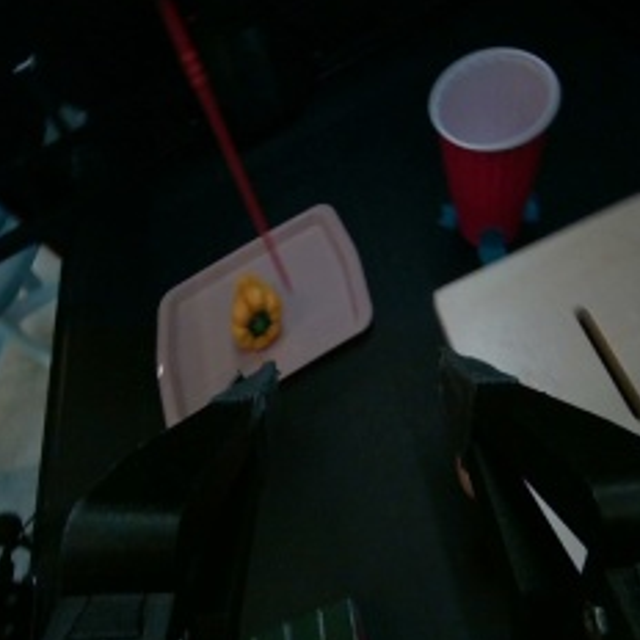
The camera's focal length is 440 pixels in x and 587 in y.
If you numbered the yellow bell pepper located at (257, 313) and the red plastic cup from left to right, which would get number 1: the red plastic cup or the yellow bell pepper located at (257, 313)? the yellow bell pepper
Looking through the back of a transparency of this image, is the yellow bell pepper located at (257, 313) on the left or right of the red plastic cup? right
